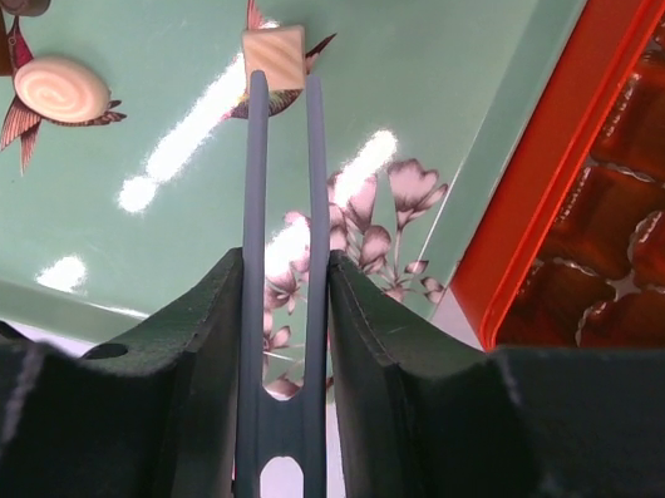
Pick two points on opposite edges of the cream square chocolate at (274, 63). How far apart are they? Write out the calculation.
Physical size ≈ 2.4 cm
Edge pixels: (273, 29), (275, 91)
Size in pixels = √((275 − 273)² + (91 − 29)²) = 62 px
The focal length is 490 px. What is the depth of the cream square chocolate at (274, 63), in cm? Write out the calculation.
Distance from the camera = focal length × physical size / size in pixels = 490 × 2.4 / 62 = 19.0 cm
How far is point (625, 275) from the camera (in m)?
0.196
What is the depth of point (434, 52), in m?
0.210
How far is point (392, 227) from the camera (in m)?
0.239
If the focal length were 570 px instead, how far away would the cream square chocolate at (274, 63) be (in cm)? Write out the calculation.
Distance from the camera = focal length × physical size / size in pixels = 570 × 2.4 / 62 = 22.1 cm
